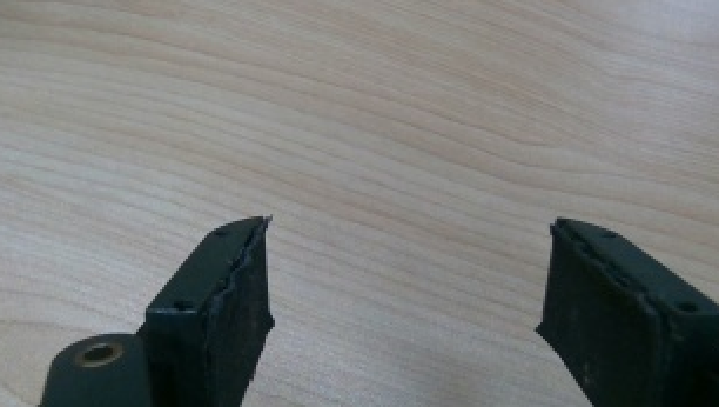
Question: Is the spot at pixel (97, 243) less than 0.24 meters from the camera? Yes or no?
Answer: Yes.

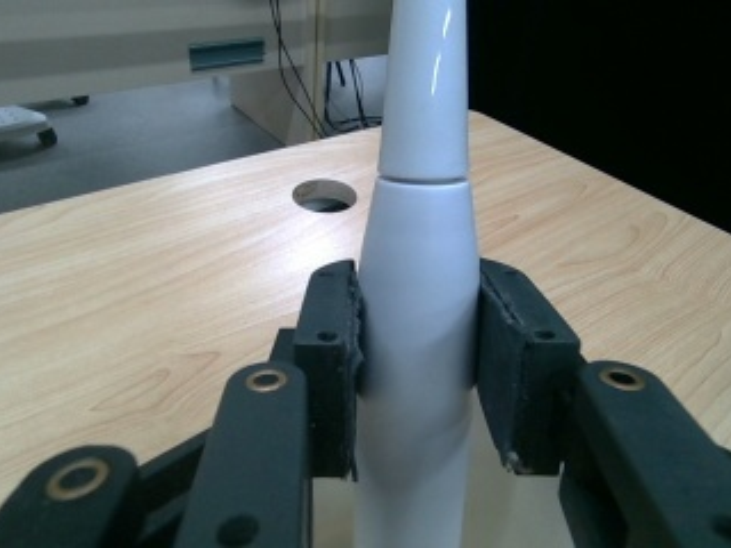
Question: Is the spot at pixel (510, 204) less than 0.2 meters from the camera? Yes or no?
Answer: No.

